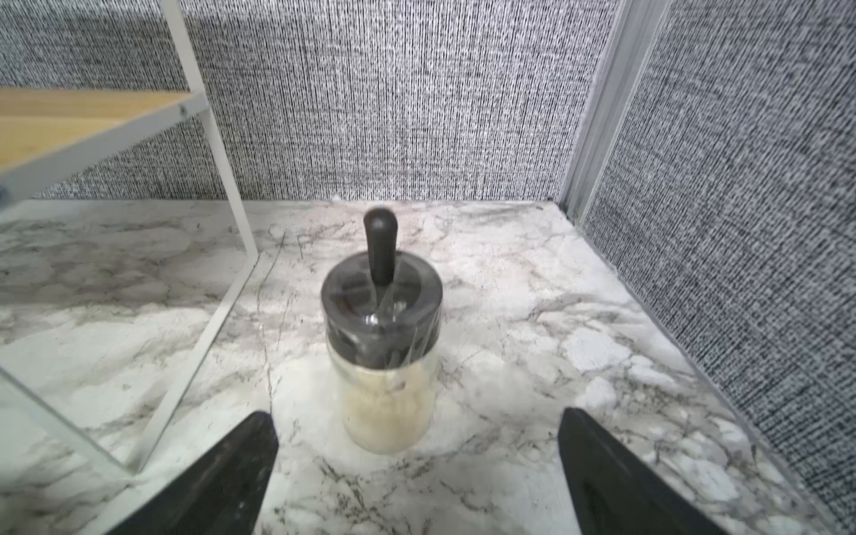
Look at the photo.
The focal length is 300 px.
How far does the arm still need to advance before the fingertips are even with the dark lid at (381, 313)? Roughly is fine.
about 0.05 metres
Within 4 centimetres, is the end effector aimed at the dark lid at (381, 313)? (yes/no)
yes
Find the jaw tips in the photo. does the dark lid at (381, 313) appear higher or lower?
higher
